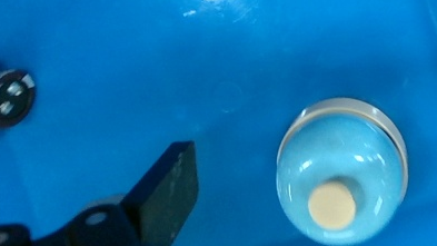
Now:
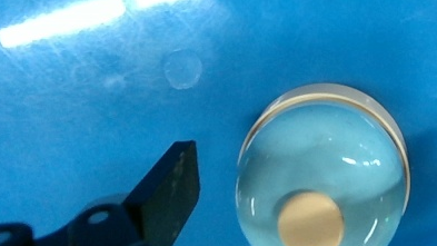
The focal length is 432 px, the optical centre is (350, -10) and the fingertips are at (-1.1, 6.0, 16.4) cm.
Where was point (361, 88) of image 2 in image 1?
[366, 100]
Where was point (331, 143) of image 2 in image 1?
[343, 145]
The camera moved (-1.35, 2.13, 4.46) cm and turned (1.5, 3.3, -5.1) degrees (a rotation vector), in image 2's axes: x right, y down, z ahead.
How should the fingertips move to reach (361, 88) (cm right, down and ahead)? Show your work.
In image 1: (366, 100)
Lens distortion: small
Without the rotation = (366, 100) rotated by (-1.5, -3.3, 5.1) degrees = (331, 112)
Disparity in x = 331 - 361 = -30 px
Pixels from centre = 331 - 350 = -19 px
Depth = (focal length · move right - pixels from centre · move ahead) / disparity = (432 · (-1.35) - (-19) · 4.46) / (-30) = (-583.2 - (-84.74)) / (-30) = -498.46 / (-30) = 16.6 cm
Right of the camera = (x - centre x) · depth / focal length = (361 - 350) · 16.6 / 432 = 0.4 cm
Down from the camera = (y - centre y) · depth / focal length = (88 - (-10)) · 16.6 / 432 = 3.8 cm
From the fingertips = (right, down, depth) - fingertips = (0.4, 3.8, 16.6) - (-1.1, 6.0, 16.4) = (1.5, -2.2, 0.2) cm
Between the fingers? no
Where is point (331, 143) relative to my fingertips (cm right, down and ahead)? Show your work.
In image 1: (343, 145)
Lens distortion: small
Without the rotation = (343, 145) rotated by (-1.5, -3.3, 5.1) degrees = (303, 156)
Disparity in x = 303 - 331 = -28 px
Pixels from centre = 303 - 350 = -47 px
Depth = (focal length · move right - pixels from centre · move ahead) / disparity = (432 · (-1.35) - (-47) · 4.46) / (-28) = (-583.2 - (-209.62)) / (-28) = -373.58 / (-28) = 13.3 cm
Right of the camera = (x - centre x) · depth / focal length = (331 - 350) · 13.3 / 432 = -0.6 cm
Down from the camera = (y - centre y) · depth / focal length = (143 - (-10)) · 13.3 / 432 = 4.7 cm
From the fingertips = (right, down, depth) - fingertips = (-0.6, 4.7, 13.3) - (-1.1, 6.0, 16.4) = (0.5, -1.3, -3.1) cm
Between the fingers? maybe
